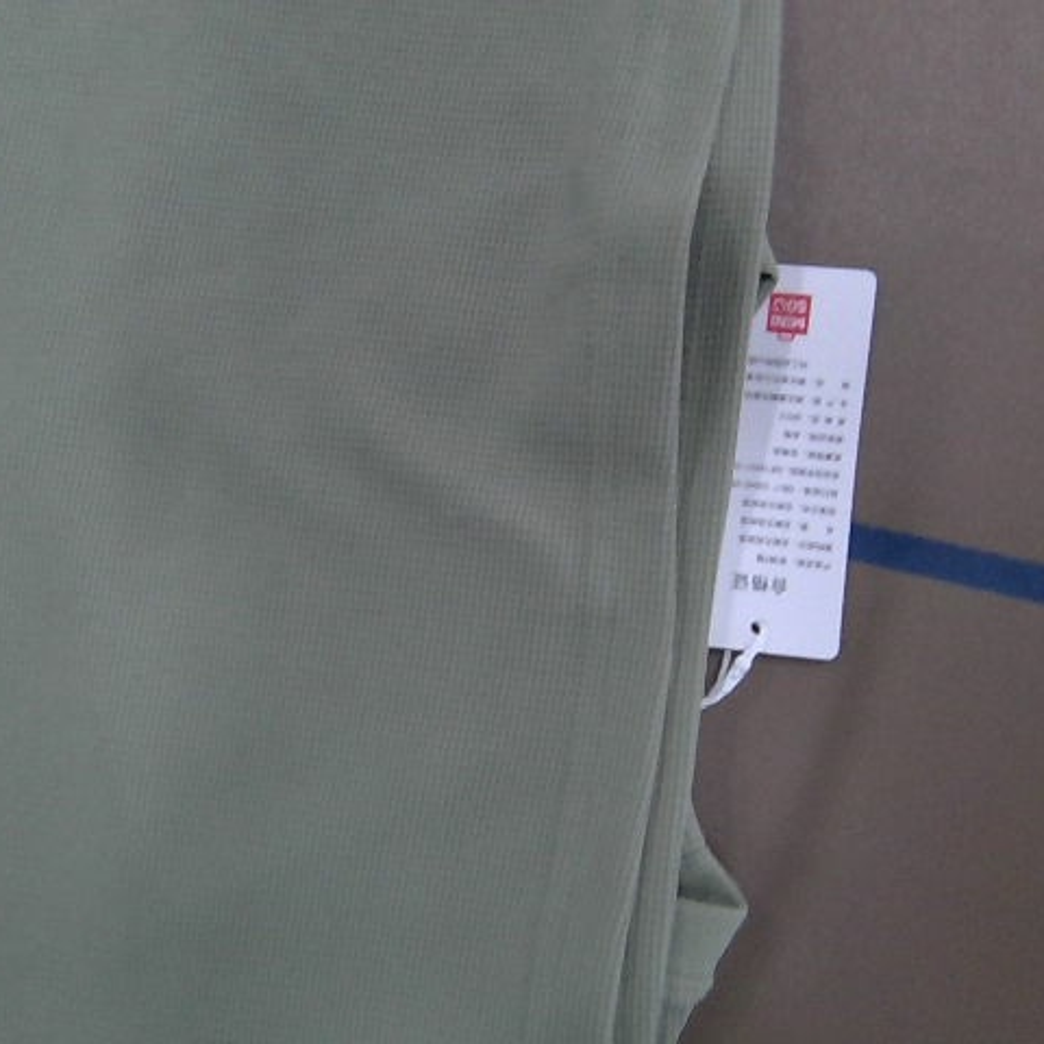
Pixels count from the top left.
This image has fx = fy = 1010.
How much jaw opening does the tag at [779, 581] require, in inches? 1.2
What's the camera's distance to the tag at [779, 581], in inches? 10.1
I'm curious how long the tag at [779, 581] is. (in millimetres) 99
